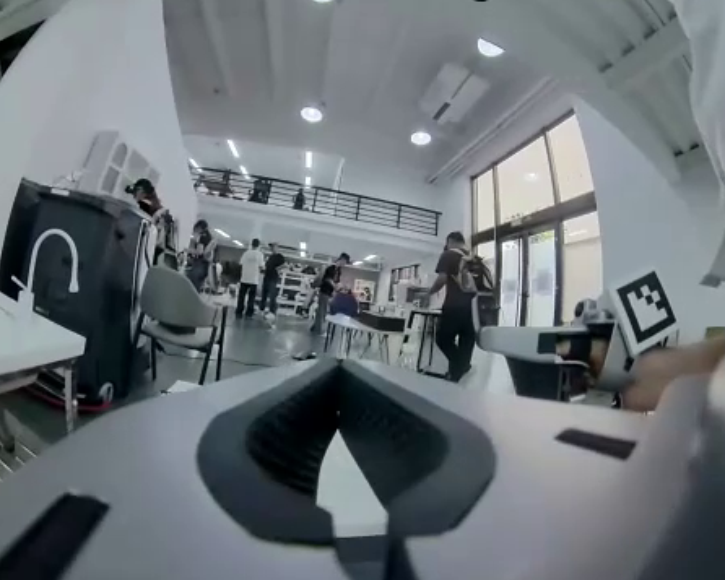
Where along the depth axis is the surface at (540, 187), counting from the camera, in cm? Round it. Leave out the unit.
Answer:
398
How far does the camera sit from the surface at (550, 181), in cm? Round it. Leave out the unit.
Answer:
376
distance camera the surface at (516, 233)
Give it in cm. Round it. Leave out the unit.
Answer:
456
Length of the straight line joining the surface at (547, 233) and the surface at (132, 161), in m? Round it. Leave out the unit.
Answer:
6.22
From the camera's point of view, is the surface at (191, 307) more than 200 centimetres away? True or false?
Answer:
false
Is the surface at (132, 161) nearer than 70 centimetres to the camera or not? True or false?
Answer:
false
